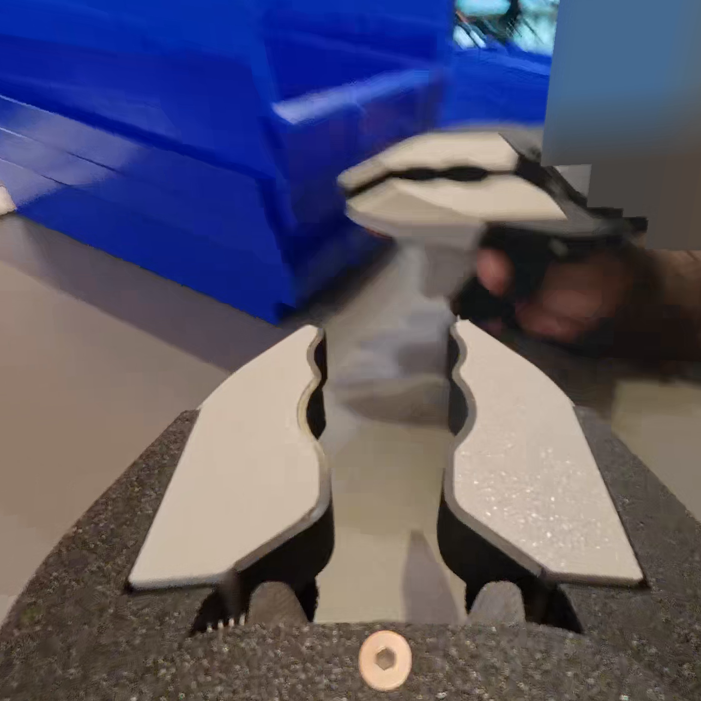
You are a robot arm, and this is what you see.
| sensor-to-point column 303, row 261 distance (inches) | 10.2 |
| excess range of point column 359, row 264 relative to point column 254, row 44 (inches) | 7.0 |
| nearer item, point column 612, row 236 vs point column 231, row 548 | point column 231, row 548 |
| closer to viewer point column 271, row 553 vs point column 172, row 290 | point column 271, row 553 |
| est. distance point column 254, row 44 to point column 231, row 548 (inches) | 7.4 |
